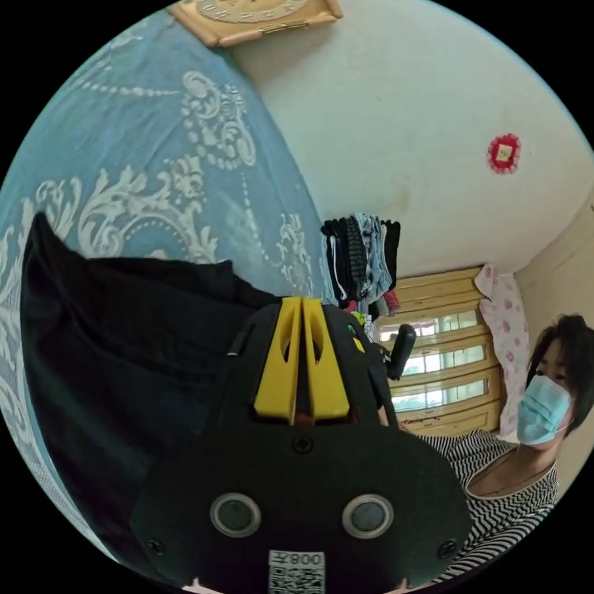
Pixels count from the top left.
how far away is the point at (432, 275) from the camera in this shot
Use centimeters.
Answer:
It's 213.1 cm away.
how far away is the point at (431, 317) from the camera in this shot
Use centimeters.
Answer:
It's 201.6 cm away.
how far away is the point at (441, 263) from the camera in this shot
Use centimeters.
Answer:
It's 192.9 cm away.
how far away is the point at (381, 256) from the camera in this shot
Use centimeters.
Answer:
It's 100.9 cm away.
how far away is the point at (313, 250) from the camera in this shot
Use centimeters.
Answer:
It's 92.4 cm away.
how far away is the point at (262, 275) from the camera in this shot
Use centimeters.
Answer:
It's 41.5 cm away.
